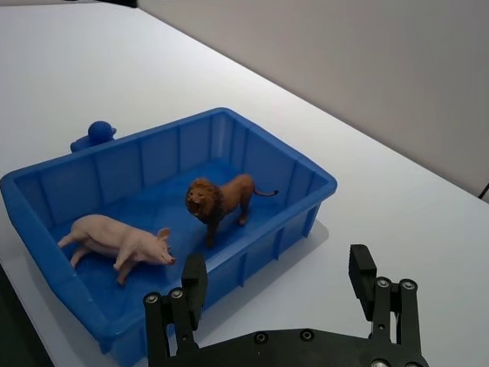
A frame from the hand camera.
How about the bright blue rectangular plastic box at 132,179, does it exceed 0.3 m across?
No.
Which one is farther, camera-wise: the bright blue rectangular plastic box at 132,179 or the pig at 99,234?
bright blue rectangular plastic box
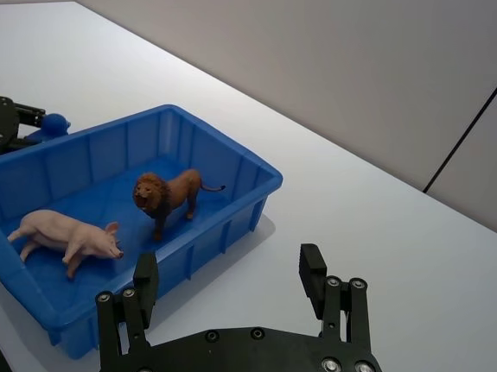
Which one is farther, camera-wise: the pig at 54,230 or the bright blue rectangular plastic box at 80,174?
bright blue rectangular plastic box
